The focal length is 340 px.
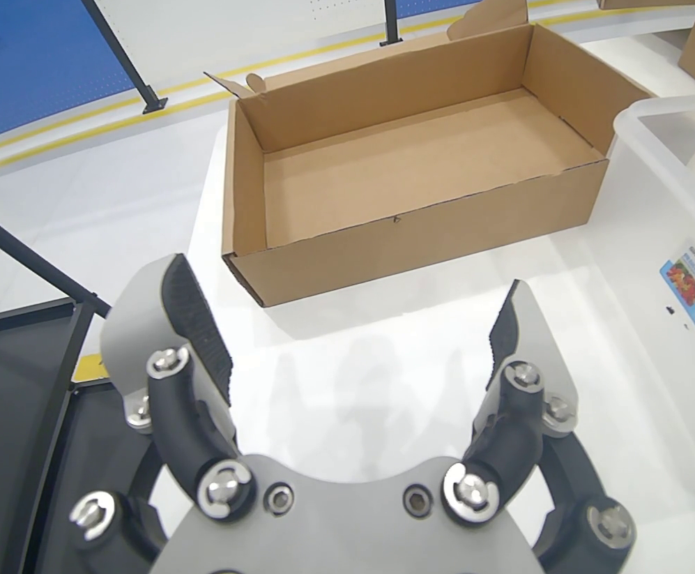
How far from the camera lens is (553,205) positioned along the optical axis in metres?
0.23

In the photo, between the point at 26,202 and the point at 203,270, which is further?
the point at 26,202

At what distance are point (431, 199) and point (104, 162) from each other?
5.524 ft

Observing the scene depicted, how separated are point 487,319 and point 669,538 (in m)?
0.14

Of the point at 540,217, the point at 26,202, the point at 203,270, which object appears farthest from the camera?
the point at 26,202

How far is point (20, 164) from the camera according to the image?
152.6 cm

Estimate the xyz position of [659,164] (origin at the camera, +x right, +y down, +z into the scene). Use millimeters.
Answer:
(151, -58, 156)

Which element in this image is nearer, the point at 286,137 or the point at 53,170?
the point at 286,137

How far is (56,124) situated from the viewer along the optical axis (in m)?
1.53

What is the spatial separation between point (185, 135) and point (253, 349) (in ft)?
5.03

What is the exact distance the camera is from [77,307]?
0.52 meters

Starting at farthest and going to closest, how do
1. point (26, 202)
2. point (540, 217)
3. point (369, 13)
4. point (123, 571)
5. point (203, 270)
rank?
point (369, 13)
point (26, 202)
point (203, 270)
point (540, 217)
point (123, 571)

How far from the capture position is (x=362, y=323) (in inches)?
9.51

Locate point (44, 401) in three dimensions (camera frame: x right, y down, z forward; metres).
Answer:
(-0.446, 0.171, 0.458)

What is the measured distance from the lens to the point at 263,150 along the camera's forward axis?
1.178ft

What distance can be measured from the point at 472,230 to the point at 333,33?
5.874 feet

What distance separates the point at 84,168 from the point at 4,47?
0.65 meters

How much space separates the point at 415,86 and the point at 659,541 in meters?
0.39

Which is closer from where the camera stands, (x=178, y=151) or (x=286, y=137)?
(x=286, y=137)

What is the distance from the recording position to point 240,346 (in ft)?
0.80

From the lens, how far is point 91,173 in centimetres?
136.3

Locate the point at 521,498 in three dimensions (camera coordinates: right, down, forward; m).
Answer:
(0.088, 0.107, 0.174)

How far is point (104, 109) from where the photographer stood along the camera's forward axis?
154.0 centimetres
